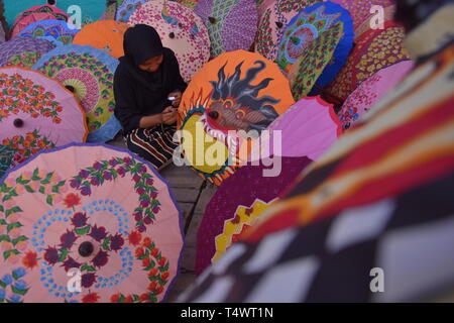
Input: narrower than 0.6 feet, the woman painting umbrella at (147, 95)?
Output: No.
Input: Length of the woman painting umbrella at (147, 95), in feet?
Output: 3.1 feet.
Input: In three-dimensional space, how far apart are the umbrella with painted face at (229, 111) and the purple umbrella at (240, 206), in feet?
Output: 2.4 feet.
